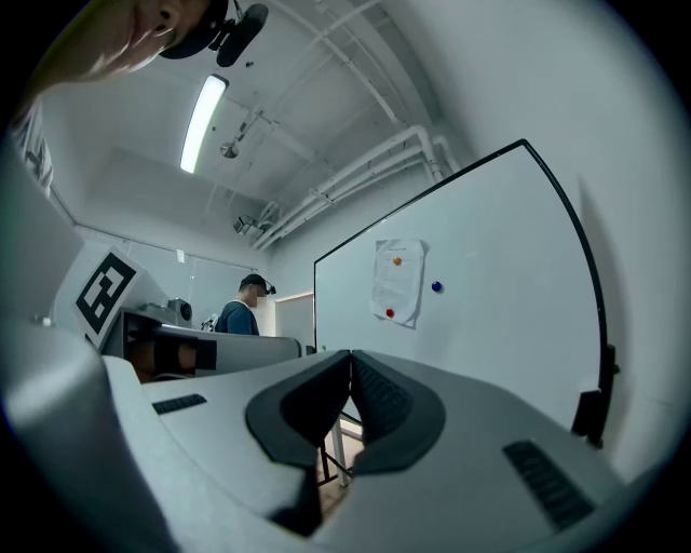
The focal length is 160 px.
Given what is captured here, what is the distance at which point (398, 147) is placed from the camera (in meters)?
1.477

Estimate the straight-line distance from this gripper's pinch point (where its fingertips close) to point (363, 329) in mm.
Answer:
591

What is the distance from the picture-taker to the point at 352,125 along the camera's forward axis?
1664 millimetres

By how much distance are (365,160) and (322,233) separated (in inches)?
46.57

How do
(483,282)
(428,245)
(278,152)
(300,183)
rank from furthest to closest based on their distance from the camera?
(300,183) > (278,152) > (428,245) > (483,282)

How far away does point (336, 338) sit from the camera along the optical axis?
80.4 centimetres

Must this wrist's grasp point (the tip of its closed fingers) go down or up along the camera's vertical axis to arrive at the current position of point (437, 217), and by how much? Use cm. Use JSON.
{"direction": "up", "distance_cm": 23.4}

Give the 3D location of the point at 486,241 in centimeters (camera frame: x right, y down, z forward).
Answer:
(36.3, -8.5, 35.3)

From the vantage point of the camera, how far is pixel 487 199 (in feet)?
1.152

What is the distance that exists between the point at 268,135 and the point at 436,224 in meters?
2.555

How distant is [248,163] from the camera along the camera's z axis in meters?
2.072

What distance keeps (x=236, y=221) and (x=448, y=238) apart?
357.2 cm

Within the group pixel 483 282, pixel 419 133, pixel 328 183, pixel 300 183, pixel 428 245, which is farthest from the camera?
pixel 300 183

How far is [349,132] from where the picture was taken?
1.743m

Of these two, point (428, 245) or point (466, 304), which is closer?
point (466, 304)

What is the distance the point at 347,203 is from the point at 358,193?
21.0cm

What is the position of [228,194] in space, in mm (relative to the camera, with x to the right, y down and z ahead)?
(-2453, -1602, 2685)

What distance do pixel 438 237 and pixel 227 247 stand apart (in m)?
3.498

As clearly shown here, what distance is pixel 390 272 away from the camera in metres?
0.599

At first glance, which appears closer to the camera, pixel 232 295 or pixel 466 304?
pixel 466 304

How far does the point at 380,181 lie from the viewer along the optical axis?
5.889 ft

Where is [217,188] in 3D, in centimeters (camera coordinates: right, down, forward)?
(-256.7, -166.6, 246.1)

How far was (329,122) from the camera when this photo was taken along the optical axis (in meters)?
1.622

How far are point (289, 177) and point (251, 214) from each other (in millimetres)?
1337

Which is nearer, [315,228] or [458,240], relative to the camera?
[458,240]

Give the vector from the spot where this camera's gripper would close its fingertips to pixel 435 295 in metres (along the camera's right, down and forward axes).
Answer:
(0.265, 0.012, 0.345)

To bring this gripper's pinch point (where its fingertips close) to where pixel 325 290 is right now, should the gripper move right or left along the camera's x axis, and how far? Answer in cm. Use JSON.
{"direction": "left", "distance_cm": 13.2}
